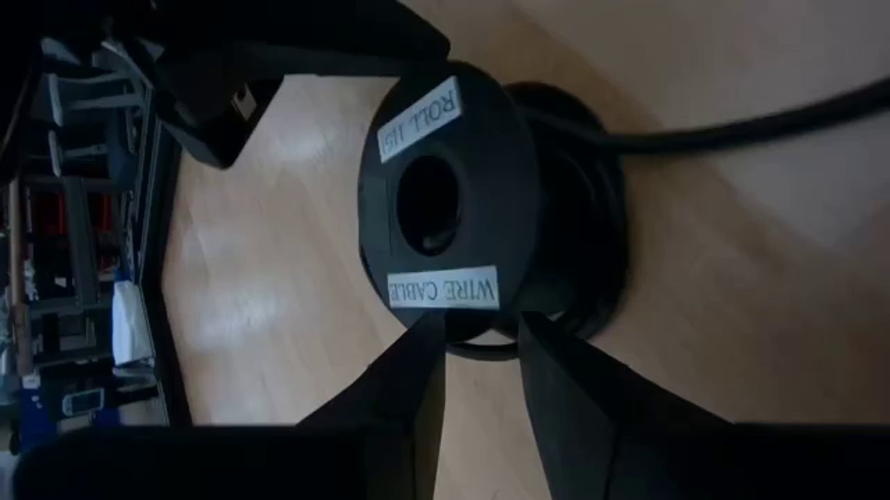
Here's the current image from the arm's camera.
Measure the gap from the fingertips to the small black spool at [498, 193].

34 millimetres

